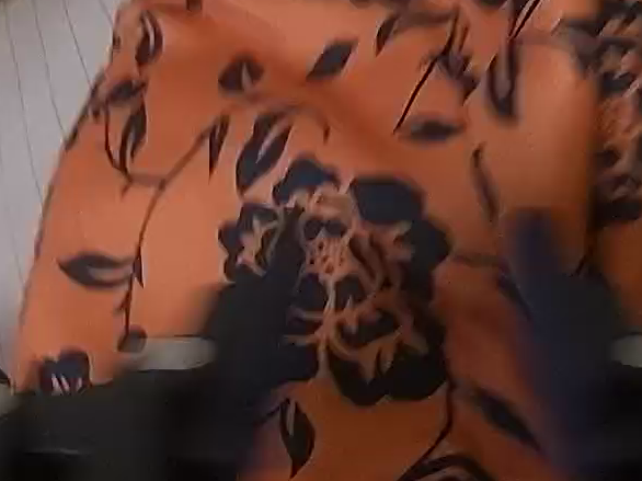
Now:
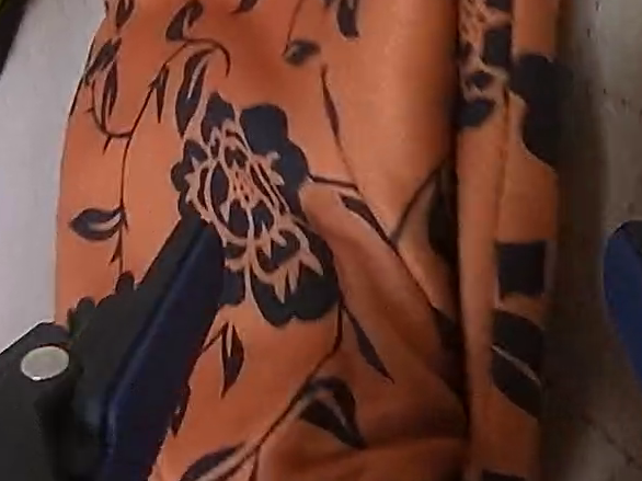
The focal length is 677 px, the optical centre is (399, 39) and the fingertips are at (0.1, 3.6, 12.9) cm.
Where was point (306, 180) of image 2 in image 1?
[446, 257]
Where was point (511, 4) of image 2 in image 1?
out of view
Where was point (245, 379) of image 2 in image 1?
[324, 459]
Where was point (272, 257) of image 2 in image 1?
[359, 334]
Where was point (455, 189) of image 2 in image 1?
[595, 281]
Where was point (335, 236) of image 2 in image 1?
[479, 315]
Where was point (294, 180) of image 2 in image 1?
[428, 255]
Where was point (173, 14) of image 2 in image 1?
[222, 66]
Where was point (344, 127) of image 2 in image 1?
[503, 210]
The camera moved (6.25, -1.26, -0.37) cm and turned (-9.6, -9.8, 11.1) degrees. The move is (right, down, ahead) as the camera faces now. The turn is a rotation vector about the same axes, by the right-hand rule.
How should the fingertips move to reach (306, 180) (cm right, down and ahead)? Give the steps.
Match in image 1: (446, 257)
Lens distortion: small
With the camera's turn undone = (446, 257) rotated by (9.6, 9.8, -11.1) degrees = (591, 118)
Parallax in x = 591 - 306 = 285 px
Pixels from centre = 591 - 399 = 192 px
Depth = (focal length * move right - pixels from centre * move ahead) / parallax = (677 * 6.25 - 192 * (-0.37)) / 285 = (4231.25 - (-71.04)) / 285 = 4302.29 / 285 = 15.1 cm
Right of the camera = (x - centre x) * depth / focal length = (306 - 399) * 15.1 / 677 = -2.1 cm
Down from the camera = (y - centre y) * depth / focal length = (180 - 39) * 15.1 / 677 = 3.1 cm
Offset = (right, down, depth) - fingertips = (-2.1, 3.1, 15.1) - (0.1, 3.6, 12.9) = (-2.2, -0.5, 2.2) cm
Between the fingers? no
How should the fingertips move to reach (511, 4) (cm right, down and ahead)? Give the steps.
Match in image 1: out of view, so can't triangulate
Depth by eye: about 15.8 cm
Right of the camera = (x - centre x) * depth / focal length = (511 - 399) * 15.8 / 677 = 2.6 cm
Down from the camera = (y - centre y) * depth / focal length = (4 - 39) * 15.8 / 677 = -0.8 cm
Offset = (right, down, depth) - fingertips = (2.6, -0.8, 15.8) - (0.1, 3.6, 12.9) = (2.5, -4.4, 2.9) cm
Between the fingers? no
